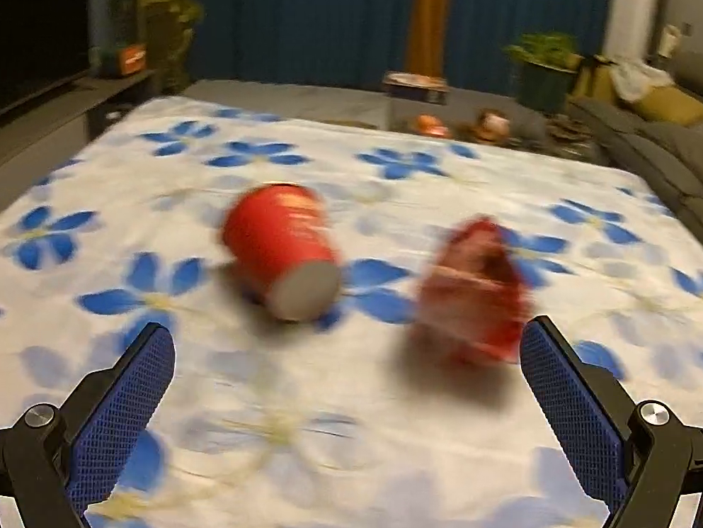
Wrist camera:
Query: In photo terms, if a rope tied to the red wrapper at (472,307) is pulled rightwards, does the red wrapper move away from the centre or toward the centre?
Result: away from the centre
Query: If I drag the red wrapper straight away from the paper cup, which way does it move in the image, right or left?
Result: right
